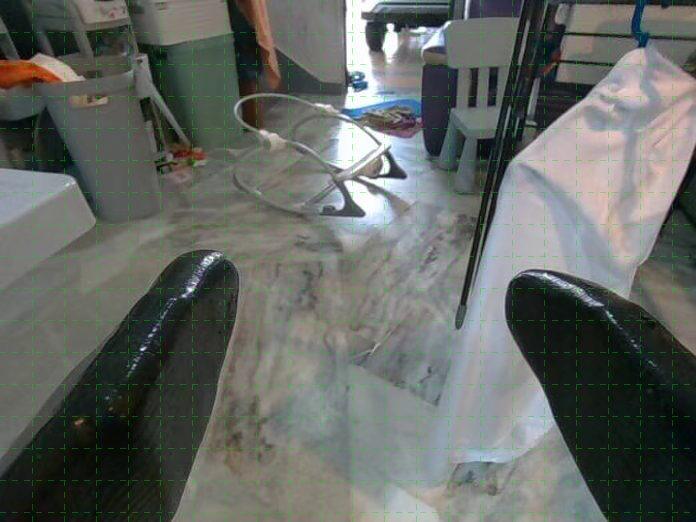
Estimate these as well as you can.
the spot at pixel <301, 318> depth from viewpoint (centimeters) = 119.9
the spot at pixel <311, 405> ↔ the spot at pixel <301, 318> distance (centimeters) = 27.6
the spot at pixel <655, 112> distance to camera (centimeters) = 51.4
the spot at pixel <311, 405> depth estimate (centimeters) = 98.3
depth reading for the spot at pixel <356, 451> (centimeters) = 89.7
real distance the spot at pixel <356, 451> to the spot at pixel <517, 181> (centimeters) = 66.4
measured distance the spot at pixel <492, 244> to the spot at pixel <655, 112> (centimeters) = 25.6
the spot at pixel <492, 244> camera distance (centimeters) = 48.3
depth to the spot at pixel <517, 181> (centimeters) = 44.9
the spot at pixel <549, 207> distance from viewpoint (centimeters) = 48.3
